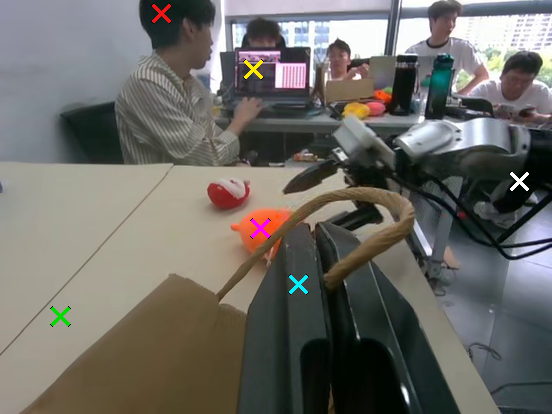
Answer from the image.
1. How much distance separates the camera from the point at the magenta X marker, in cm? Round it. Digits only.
43
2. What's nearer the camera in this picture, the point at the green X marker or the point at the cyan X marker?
point at the cyan X marker
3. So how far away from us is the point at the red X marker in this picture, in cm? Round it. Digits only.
88
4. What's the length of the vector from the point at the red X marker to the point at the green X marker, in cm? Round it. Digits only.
83
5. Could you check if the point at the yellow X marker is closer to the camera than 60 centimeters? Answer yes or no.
No
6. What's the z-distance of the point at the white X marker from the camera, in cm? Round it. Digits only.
37
